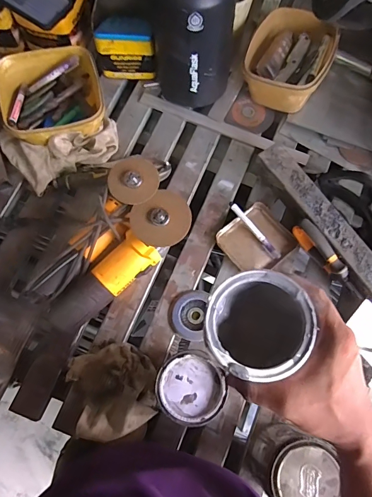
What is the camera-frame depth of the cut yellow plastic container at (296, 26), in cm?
73.0
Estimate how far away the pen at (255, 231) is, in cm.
67.6
